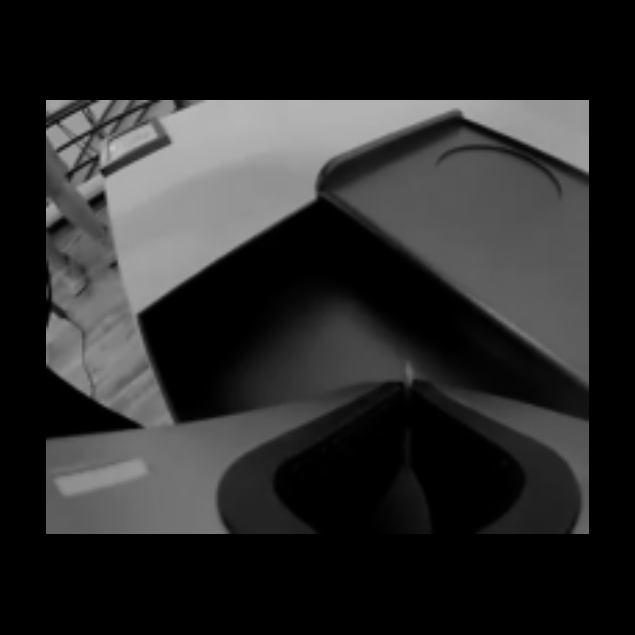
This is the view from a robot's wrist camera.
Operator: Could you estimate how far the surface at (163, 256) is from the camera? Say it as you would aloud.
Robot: Twenty-seven centimetres.
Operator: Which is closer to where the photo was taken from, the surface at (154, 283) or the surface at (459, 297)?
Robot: The surface at (459, 297).
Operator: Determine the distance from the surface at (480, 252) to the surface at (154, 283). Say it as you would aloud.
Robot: Twenty-six centimetres.
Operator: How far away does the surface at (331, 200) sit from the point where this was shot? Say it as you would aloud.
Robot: Sixteen centimetres.
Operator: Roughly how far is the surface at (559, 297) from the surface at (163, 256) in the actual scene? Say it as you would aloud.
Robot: Thirty-one centimetres.
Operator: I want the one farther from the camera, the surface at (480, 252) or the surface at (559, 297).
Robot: The surface at (480, 252).
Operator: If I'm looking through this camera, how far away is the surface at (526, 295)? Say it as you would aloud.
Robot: Ten centimetres.
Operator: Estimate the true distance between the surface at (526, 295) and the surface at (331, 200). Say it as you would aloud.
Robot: Eleven centimetres.
